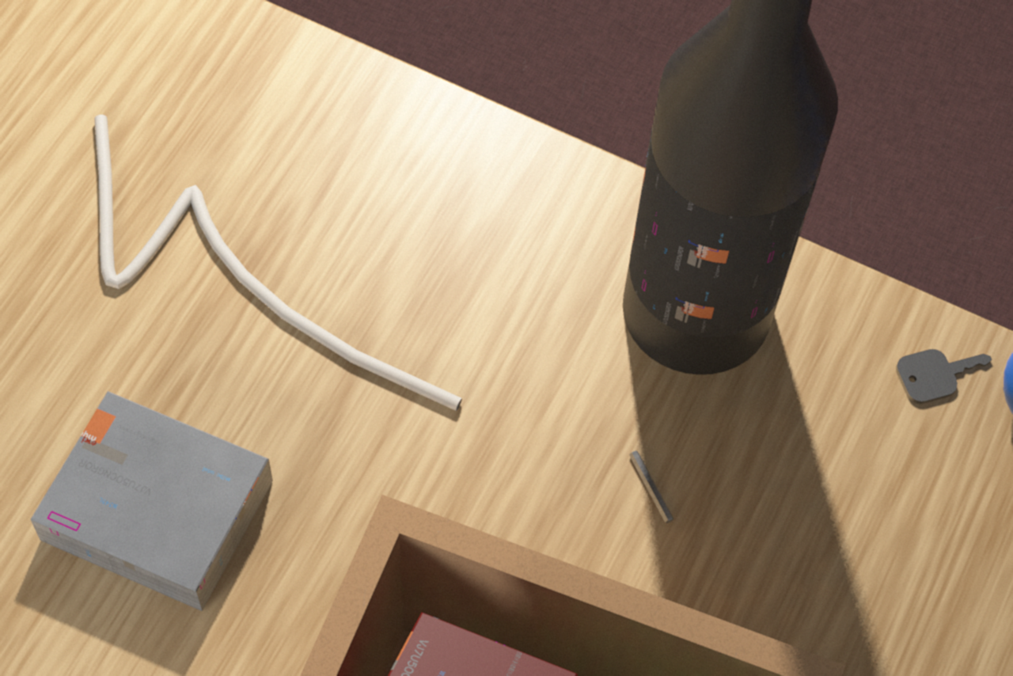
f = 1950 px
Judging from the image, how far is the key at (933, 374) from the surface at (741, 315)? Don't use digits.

twelve centimetres

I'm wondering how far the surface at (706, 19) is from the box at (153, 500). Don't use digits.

one hundred forty-three centimetres

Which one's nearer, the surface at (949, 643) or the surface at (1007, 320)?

the surface at (949, 643)

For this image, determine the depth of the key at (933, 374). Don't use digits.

ninety-seven centimetres

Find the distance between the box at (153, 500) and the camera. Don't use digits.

ninety centimetres

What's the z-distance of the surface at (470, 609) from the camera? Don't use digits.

eighty-five centimetres

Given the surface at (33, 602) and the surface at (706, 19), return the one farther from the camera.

the surface at (706, 19)

